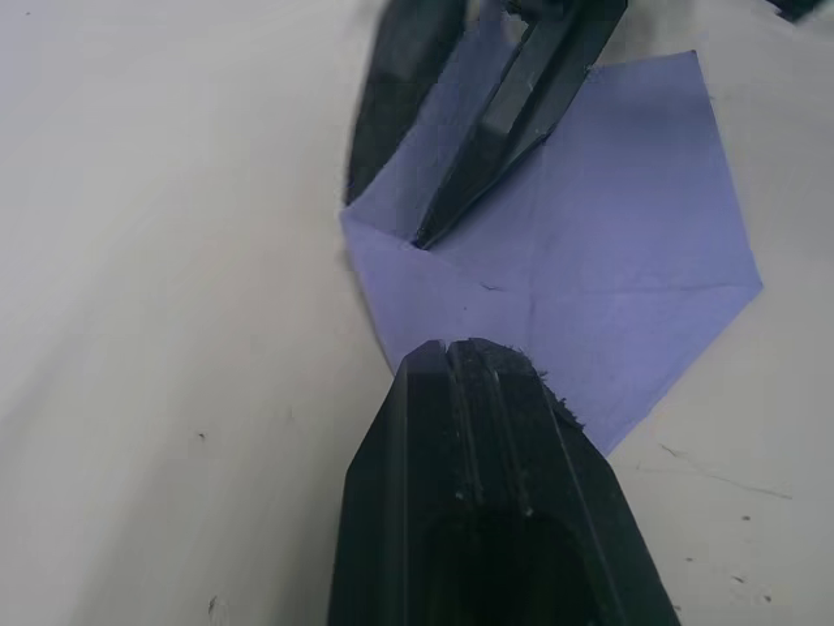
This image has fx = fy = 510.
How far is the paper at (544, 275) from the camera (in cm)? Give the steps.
True span: about 8.4 cm
Opposite edges: (375, 323), (741, 220)
Span in pixels = sqrt((741 - 375)^2 + (323 - 220)^2) = 380 px
Distance from the camera = focal length * true span / span in pixels = 510 * 8.4 / 380 = 11.3 cm
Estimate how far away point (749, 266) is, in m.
0.108
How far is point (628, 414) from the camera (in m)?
0.095
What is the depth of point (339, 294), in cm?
11.2
